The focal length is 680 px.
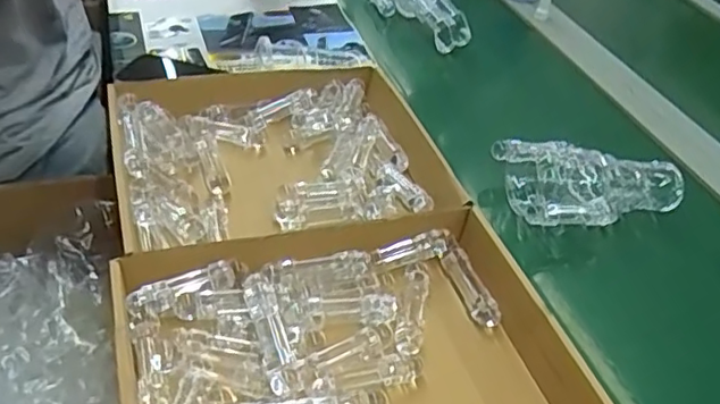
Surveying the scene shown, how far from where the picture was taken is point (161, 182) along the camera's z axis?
25.96 inches

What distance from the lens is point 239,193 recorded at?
704 mm

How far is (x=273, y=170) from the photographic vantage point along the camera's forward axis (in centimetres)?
73.2

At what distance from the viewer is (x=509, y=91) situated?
1.289 metres

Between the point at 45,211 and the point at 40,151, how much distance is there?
17.1 centimetres

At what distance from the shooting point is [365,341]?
53.3 cm

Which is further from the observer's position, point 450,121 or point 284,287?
point 450,121

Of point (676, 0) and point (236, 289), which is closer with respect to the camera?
point (236, 289)

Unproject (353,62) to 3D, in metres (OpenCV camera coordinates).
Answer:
(-0.008, -0.168, 0.821)

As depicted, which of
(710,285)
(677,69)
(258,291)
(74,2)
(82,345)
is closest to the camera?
(258,291)

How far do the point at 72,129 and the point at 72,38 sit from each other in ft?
0.542

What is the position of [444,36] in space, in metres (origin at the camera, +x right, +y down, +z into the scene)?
(0.125, -0.245, 1.009)

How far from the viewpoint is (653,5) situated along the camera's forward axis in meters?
1.490

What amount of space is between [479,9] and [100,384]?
2.855 feet

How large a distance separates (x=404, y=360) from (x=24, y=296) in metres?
0.471

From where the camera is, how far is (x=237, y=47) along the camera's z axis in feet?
3.040

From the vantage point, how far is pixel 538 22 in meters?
1.141

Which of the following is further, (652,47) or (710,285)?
(652,47)

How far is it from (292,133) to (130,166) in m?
0.176

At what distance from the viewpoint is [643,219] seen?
0.753 metres

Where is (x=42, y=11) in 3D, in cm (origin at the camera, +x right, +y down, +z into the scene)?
(-42.1, -25.2, 90.2)

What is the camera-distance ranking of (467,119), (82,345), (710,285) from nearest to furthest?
(82,345), (710,285), (467,119)

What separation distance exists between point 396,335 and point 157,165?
297mm
